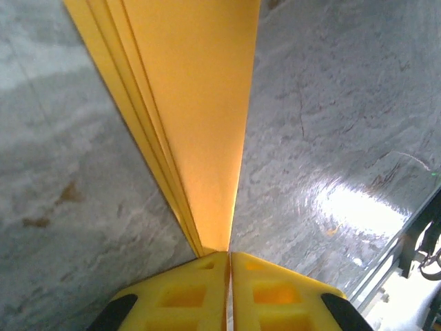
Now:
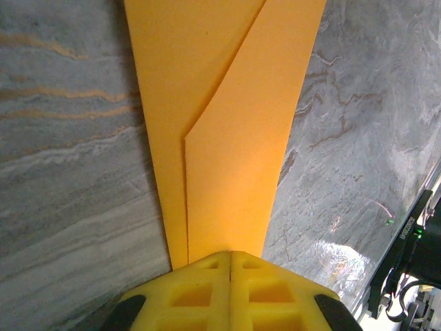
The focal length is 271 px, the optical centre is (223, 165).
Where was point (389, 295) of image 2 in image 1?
[425, 252]
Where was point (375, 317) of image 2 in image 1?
[406, 276]
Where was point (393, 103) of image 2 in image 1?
out of view
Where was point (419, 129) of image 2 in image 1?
out of view
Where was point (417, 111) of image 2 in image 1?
out of view
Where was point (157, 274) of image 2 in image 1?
moved
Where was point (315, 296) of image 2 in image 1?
on the gripper
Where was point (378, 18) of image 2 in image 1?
out of view
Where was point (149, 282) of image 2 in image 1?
on the gripper
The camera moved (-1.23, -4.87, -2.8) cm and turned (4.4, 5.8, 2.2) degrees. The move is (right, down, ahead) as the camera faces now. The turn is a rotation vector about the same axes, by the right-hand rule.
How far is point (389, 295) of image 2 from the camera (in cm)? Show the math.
Match in image 1: (425, 252)
Lens distortion: small
Corrected for the turn = (425, 252) rotated by (-4.4, -5.8, -2.2) degrees = (393, 262)
Shift in y = 262 − 295 = -33 px
Pixels from centre = 262 − 165 = 97 px
Depth = (focal length × move down − pixels from centre × move ahead) ÷ shift = (271 × (-4.87) − 97 × (-2.8)) ÷ (-33) = (-1319.77 − (-271.6)) ÷ (-33) = -1048.17 ÷ (-33) = 31.8 cm
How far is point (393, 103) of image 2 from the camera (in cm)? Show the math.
Match in image 1: out of view, so can't triangulate
Depth ≈ 18.3 cm
